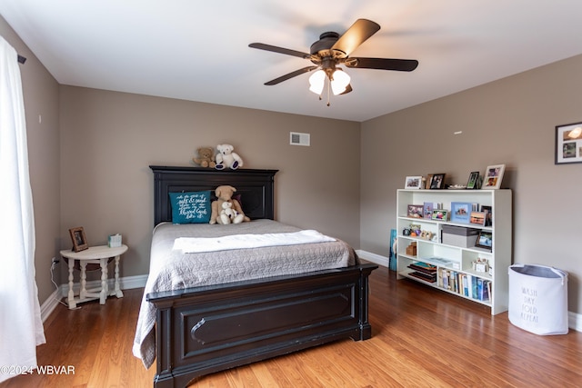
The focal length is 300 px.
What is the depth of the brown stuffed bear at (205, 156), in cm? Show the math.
Opposite edges: (192, 159), (214, 160)
Real size ~ 28.1 cm
Size in the image = sqrt((214 - 192)**2 + (160 - 159)**2) = 22 px
Depth = focal length * real size / size in the image = 300 * 28.1 / 22 = 383.2 cm
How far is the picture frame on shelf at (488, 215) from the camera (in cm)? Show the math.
Opposite edges: (486, 205), (486, 226)
Real size ~ 21.1 cm
Size in the image = 226 - 205 = 21 px
Depth = focal length * real size / size in the image = 300 * 21.1 / 21 = 301.4 cm
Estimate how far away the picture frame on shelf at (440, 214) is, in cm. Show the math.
Opposite edges: (431, 214), (449, 215)
Real size ~ 20.3 cm
Size in the image = sqrt((449 - 431)**2 + (215 - 214)**2) = 18 px
Depth = focal length * real size / size in the image = 300 * 20.3 / 18 = 338.3 cm
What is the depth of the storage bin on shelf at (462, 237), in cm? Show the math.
Opposite edges: (441, 233), (477, 238)
Real size ~ 38.8 cm
Size in the image = sqrt((477 - 441)**2 + (238 - 233)**2) = 36 px
Depth = focal length * real size / size in the image = 300 * 38.8 / 36 = 323.3 cm
